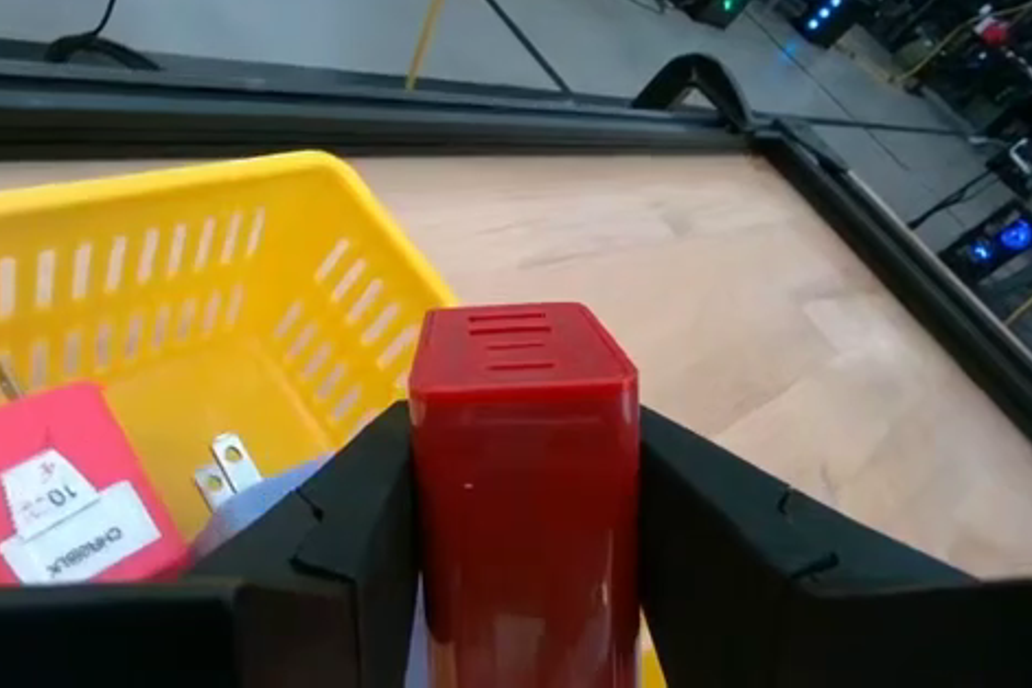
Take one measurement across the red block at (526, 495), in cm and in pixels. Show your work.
True size ≈ 2.6 cm
Edges: (419, 495), (638, 495)
Size in the image = 638 − 419 = 219 px
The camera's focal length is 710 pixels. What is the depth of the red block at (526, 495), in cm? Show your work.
Depth = focal length × true size / size in the image = 710 × 2.6 / 219 = 8.4 cm
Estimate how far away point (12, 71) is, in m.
0.197
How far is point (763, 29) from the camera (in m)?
5.032
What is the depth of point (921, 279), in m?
0.503
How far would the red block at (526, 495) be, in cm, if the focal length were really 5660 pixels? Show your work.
Depth = focal length × true size / size in the image = 5660 × 2.6 / 219 = 67.2 cm
